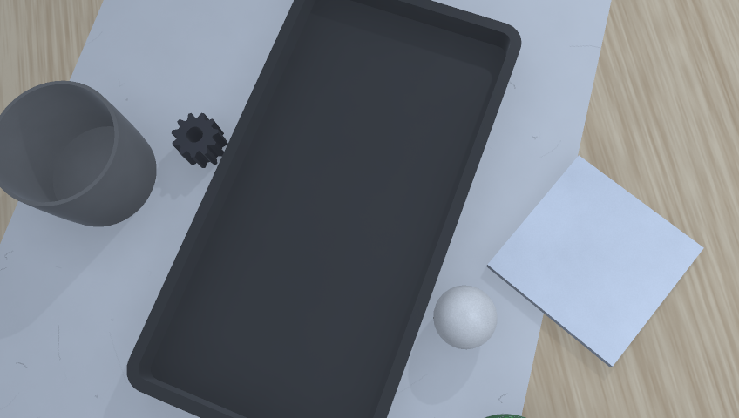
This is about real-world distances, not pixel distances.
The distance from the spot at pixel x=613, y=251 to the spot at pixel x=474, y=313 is 110 mm.
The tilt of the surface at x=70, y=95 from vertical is 1°.
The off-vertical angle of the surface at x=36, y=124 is 2°.
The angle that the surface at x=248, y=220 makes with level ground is 0°.
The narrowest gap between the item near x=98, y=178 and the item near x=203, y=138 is 19 mm.
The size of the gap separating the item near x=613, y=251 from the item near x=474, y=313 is 20 mm.
